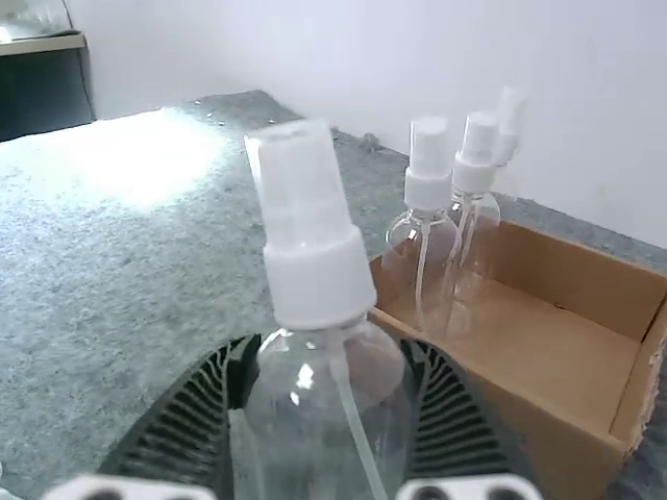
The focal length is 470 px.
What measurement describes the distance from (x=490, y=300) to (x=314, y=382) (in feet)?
0.858

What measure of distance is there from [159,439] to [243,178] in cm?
42.3

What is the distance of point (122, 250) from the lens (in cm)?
37.4

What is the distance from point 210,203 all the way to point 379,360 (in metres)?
0.366

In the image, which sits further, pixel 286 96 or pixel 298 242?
pixel 286 96

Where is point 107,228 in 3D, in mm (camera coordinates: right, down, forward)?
(-199, -19, 398)

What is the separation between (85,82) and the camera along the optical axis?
1166mm

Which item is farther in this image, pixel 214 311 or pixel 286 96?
pixel 286 96

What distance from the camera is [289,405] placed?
4.14 inches

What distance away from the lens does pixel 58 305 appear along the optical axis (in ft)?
1.044

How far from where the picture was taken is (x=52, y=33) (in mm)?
1113

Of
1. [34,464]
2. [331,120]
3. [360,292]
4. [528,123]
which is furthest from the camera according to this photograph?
[331,120]

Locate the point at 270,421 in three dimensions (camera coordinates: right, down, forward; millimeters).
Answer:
(-17, 39, 107)

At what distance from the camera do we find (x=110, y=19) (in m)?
0.941

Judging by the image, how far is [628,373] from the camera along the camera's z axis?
0.286 metres

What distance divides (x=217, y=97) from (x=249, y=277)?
45.7 cm

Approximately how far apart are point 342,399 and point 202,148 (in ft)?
1.641

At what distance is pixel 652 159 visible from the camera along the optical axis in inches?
15.39

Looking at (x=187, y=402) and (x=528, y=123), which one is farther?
(x=528, y=123)

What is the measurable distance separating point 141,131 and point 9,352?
0.370 meters

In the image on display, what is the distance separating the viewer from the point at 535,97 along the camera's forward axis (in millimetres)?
436

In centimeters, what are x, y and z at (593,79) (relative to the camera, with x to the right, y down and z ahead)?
(21.1, -14.5, 39.9)

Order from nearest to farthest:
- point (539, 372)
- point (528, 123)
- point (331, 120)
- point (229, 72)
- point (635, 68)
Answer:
point (539, 372) → point (635, 68) → point (528, 123) → point (331, 120) → point (229, 72)
